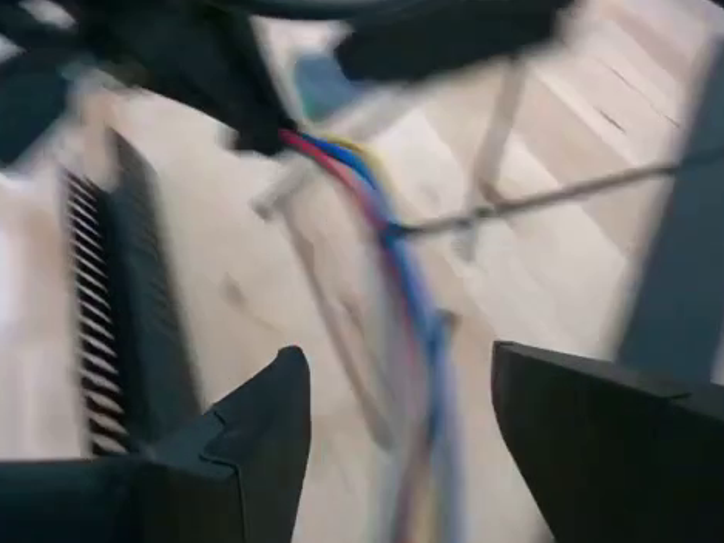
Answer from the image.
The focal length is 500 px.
Which sits in front relative to the camera, point (148,51) or point (482,411)? Answer in JSON. Answer: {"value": "point (148,51)"}
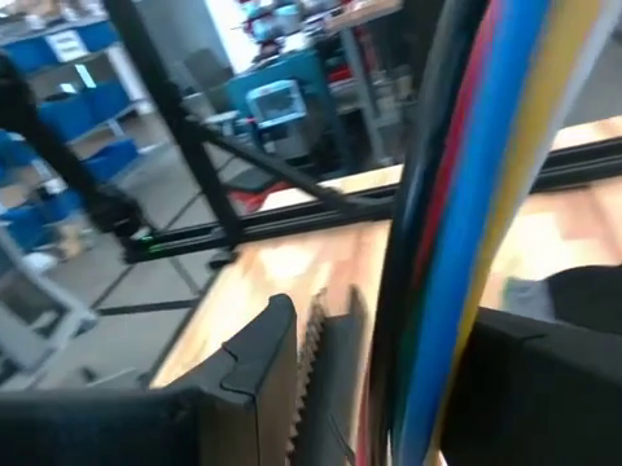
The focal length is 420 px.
Which sits in front relative to the camera, point (135,119) or point (303,302)? Answer in JSON. Answer: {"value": "point (303,302)"}
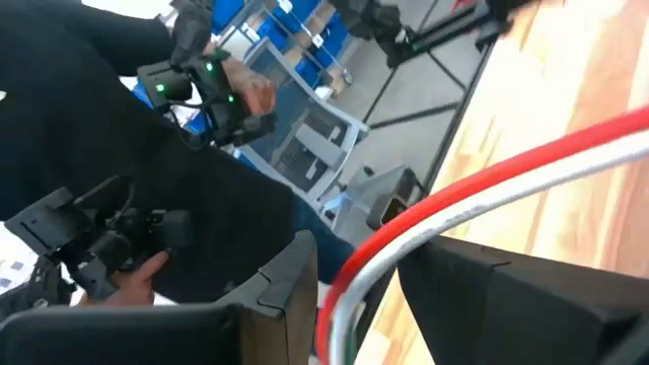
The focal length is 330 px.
Which sits in front relative to the camera, point (544,131) or point (407,18)? Answer in JSON. Answer: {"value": "point (544,131)"}
